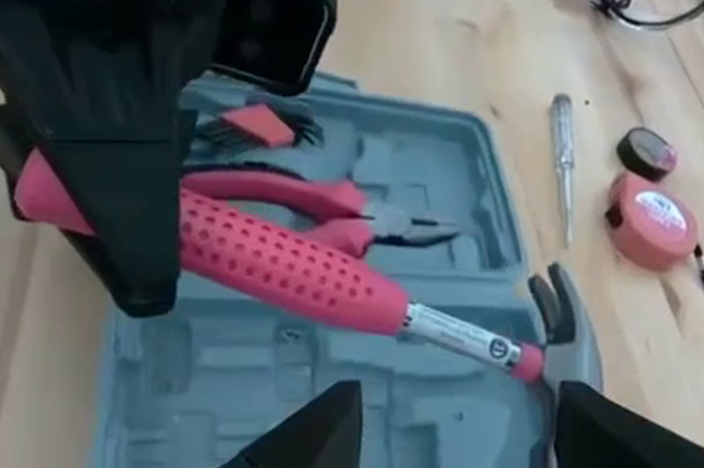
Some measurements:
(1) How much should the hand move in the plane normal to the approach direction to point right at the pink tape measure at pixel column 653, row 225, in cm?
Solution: right by 15.2 / down by 2.8
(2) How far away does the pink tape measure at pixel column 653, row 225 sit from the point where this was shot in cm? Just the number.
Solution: 36.9
